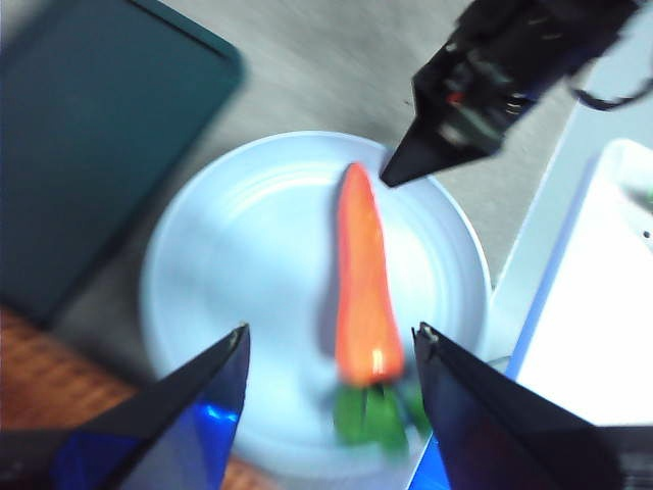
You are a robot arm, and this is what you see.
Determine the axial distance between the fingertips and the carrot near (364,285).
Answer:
Roughly 5.9 inches.
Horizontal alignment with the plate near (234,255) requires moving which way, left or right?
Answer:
Left.
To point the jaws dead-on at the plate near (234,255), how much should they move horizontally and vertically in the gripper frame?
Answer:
2.7 inches to the left and 1.7 inches down.
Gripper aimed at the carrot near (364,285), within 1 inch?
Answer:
No.
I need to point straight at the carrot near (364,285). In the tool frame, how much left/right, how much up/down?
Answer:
0.8 inches to the right and 2.1 inches down.
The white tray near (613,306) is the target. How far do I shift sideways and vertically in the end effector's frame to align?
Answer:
8.2 inches to the right and 3.7 inches down.
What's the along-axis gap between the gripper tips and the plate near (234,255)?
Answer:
Roughly 6.9 inches.
